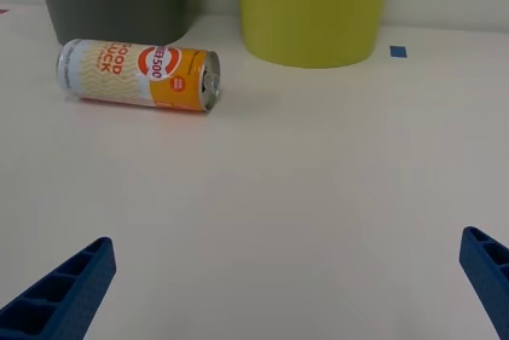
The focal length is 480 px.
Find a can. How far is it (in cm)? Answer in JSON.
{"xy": [108, 71], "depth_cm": 39.7}
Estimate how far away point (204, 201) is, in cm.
30.9
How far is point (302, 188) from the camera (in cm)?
32.6
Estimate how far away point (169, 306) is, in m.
0.235
